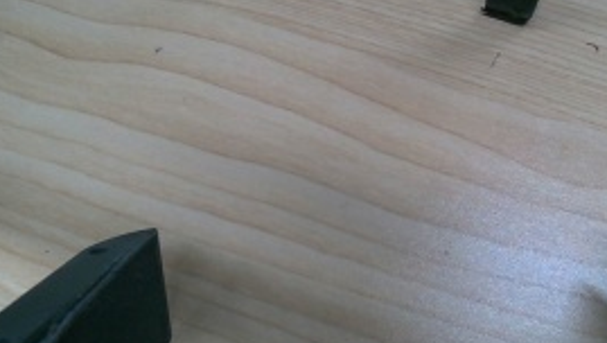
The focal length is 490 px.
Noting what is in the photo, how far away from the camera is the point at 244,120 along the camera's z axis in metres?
0.10

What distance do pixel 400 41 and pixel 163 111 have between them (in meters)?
0.06

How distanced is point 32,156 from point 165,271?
40 millimetres

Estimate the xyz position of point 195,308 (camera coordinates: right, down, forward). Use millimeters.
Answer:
(-18, 24, 85)

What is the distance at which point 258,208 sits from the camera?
3.71 inches

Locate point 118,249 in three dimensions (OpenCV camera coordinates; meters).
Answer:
(-0.025, 0.011, 0.069)

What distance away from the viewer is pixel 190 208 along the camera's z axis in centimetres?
9.5

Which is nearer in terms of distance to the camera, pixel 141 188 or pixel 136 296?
pixel 136 296

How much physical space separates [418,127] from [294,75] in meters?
0.03

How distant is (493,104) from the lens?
102mm

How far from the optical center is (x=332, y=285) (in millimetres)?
85

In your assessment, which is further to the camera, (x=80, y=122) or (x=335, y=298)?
(x=80, y=122)

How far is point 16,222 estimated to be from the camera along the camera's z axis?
0.10 m

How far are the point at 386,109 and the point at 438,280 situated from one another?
0.04 metres

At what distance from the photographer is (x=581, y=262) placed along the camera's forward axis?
0.08 meters

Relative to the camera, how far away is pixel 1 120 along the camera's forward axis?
11.1 cm

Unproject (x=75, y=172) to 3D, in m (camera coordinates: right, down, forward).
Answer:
(-0.045, 0.000, 0.102)

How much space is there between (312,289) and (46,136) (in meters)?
0.07

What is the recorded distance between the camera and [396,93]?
10.6 cm
